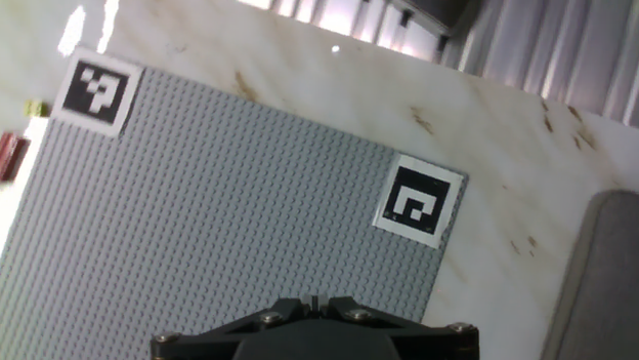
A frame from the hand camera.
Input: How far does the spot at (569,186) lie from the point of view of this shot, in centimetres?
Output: 42.5 centimetres or so.
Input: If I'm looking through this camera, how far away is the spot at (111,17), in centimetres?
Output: About 43.3 centimetres from the camera.
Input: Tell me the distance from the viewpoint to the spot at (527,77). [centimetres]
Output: Its depth is about 43.1 centimetres.
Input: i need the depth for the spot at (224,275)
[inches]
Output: It's roughly 16.7 inches from the lens.
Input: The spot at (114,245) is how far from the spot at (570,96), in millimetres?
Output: I'd say 444 millimetres.
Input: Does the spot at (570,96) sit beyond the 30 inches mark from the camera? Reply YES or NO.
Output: NO
